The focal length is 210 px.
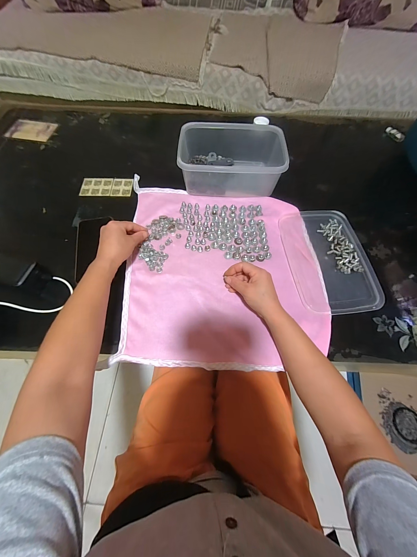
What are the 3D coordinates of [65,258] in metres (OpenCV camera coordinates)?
(-0.298, -0.042, 0.442)

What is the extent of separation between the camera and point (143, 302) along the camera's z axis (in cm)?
41.1

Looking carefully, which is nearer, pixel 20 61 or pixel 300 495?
pixel 300 495

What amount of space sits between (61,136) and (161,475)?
84.7 centimetres

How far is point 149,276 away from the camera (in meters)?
0.436

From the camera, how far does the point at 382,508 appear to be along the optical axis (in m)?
0.213

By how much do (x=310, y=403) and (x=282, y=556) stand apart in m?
0.164

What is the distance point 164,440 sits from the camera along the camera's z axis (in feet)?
1.200

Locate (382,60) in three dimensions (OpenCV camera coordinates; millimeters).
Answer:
(724, -904, 884)

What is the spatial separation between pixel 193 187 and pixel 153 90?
0.811 meters

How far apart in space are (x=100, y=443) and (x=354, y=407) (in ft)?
2.408

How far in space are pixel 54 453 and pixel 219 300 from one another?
299mm

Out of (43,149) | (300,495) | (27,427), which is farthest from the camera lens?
(43,149)

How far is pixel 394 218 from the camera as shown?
570mm

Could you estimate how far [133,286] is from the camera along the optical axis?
16.69 inches

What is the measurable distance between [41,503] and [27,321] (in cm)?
36.4

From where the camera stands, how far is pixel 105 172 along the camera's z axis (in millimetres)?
560

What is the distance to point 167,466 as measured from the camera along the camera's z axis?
0.346m

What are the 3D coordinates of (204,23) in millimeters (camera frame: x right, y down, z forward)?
(-21, -1253, 1045)

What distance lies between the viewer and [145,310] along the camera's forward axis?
0.405 m

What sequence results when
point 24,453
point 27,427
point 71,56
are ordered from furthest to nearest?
point 71,56 → point 27,427 → point 24,453

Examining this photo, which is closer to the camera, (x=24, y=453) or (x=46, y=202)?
(x=24, y=453)

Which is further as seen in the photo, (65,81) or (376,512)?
(65,81)
